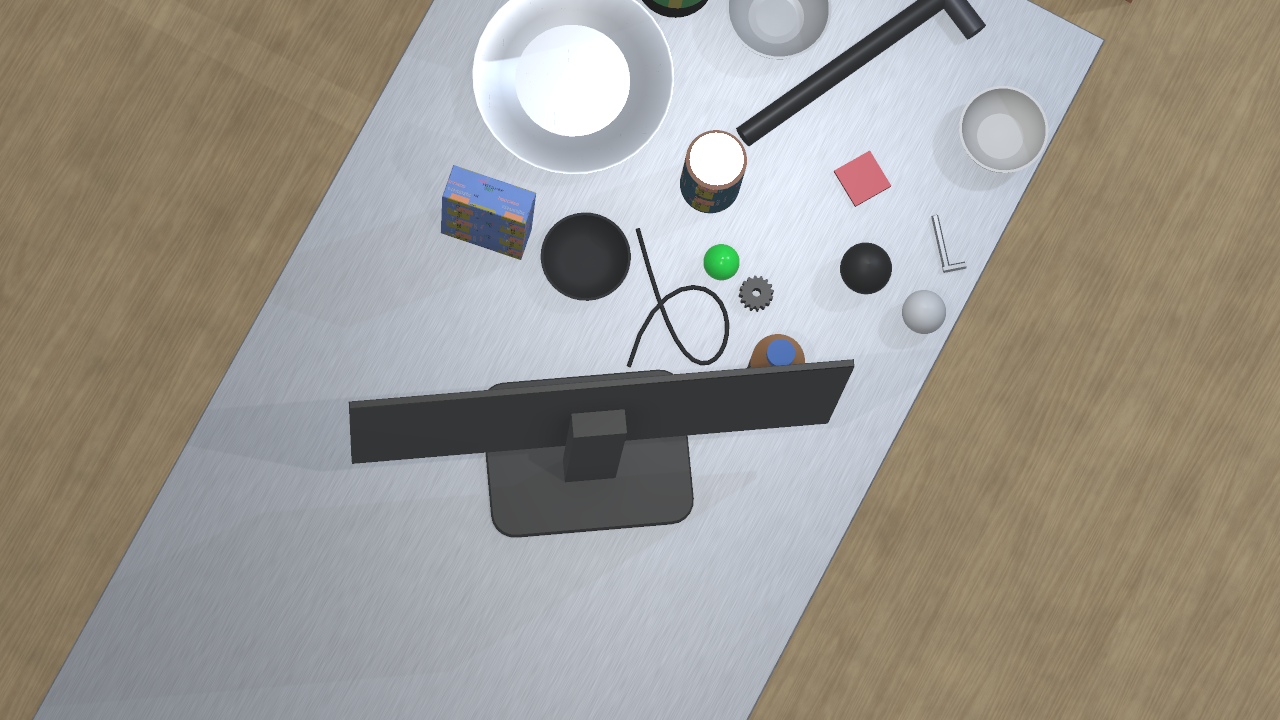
The box near 487,212 or the point at 194,292: which one is farther away from the camera? Answer in a sentence. Answer: I'd go with the point at 194,292.
Give me the depth of the bowl near 585,256. Answer in a sentence. Answer: The depth is 5.44 m.
camera to the gear near 758,287 distance pls
Tell me briefly. Answer: Close to 5.43 m.
Depth of the point at 510,505 from the viewer? Tell me briefly. Answer: Looks like 5.38 m.
How far away from the viewer does the point at 1179,717 sit? Tell me briefly. Answer: Close to 6.11 m.
Estimate how far from the lens the point at 710,403 is. Tell me briefly. Answer: Looks like 5.15 m.
